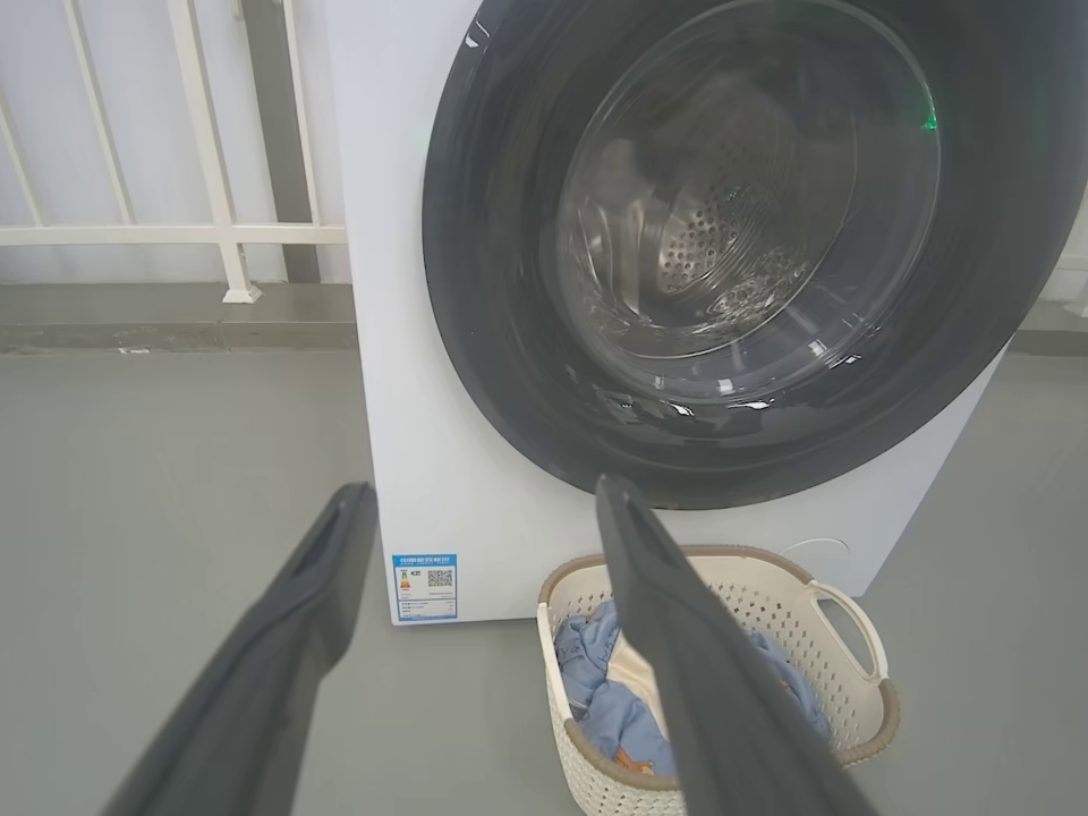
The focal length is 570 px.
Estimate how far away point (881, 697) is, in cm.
45.4
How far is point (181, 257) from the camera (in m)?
1.235
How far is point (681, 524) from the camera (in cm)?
58.0
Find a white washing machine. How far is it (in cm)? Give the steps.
Pixel: (711, 207)
Opposite edges: (357, 311), (1026, 311)
Span in pixels = 1026 − 357 = 669 px
Actual span ≈ 51.7 cm
Depth = focal length × actual span ÷ span in pixels = 570 × 51.7 ÷ 669 = 44.0 cm
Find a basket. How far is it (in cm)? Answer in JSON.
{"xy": [771, 593], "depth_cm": 58.4}
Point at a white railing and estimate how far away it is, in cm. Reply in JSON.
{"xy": [41, 234], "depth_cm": 109.8}
